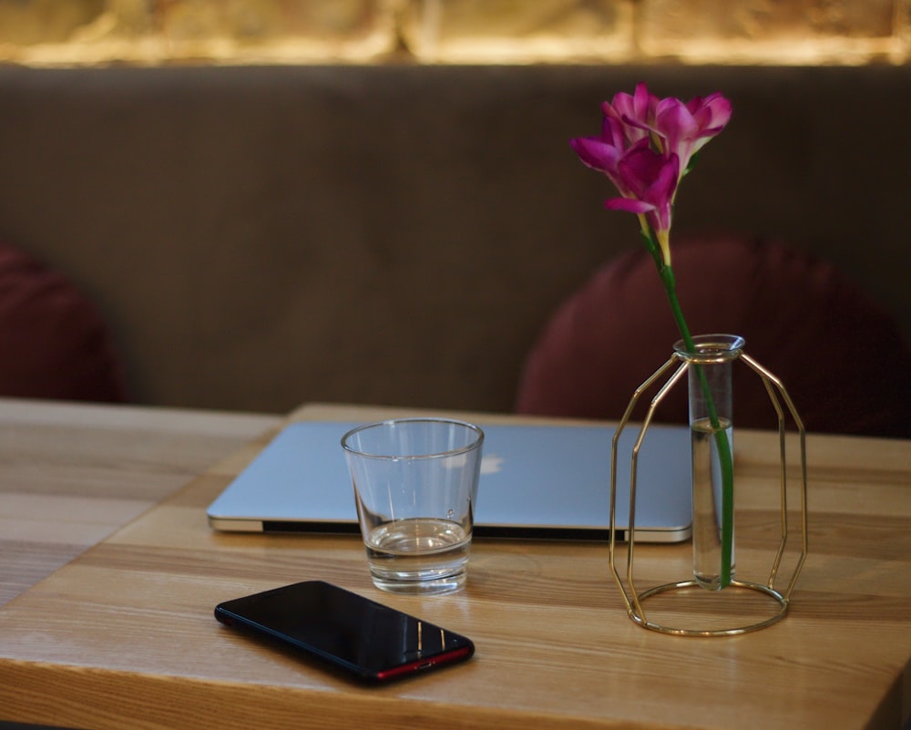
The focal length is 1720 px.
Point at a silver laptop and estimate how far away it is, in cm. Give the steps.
Position in the image: (506, 487)
Edges: (211, 505), (689, 483)
Apparent size = √((689 - 211)² + (505 - 483)²) = 479 px
Physical size ≈ 31.8 cm
Depth = focal length × physical size / apparent size = 1720 × 31.8 / 479 = 114.2 cm
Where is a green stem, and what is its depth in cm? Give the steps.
Position in the image: (712, 419)
Edges: (647, 236), (729, 583)
Apparent size = √((729 - 647)² + (583 - 236)²) = 357 px
Physical size ≈ 19.2 cm
Depth = focal length × physical size / apparent size = 1720 × 19.2 / 357 = 92.5 cm
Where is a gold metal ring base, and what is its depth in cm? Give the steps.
Position in the image: (713, 597)
Edges: (629, 611), (786, 606)
Apparent size = √((786 - 629)² + (611 - 606)²) = 157 px
Physical size ≈ 8.7 cm
Depth = focal length × physical size / apparent size = 1720 × 8.7 / 157 = 95.3 cm
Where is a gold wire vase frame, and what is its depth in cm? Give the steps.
Position in the image: (693, 584)
Edges: (707, 633), (715, 335)
Apparent size = √((715 - 707)² + (633 - 335)²) = 298 px
Physical size ≈ 16.5 cm
Depth = focal length × physical size / apparent size = 1720 × 16.5 / 298 = 95.2 cm
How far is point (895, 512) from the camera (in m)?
1.10
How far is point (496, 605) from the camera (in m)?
0.97
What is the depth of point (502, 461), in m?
1.20
